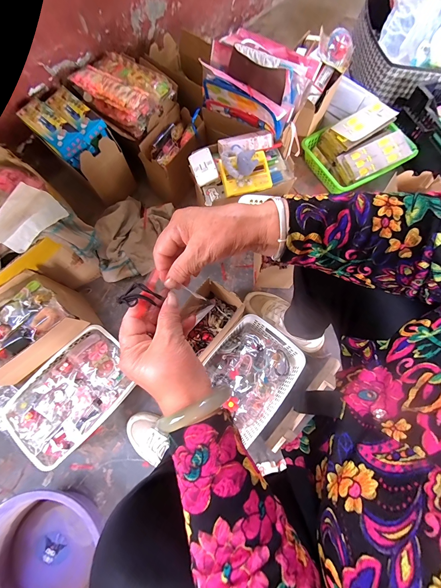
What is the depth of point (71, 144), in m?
0.70
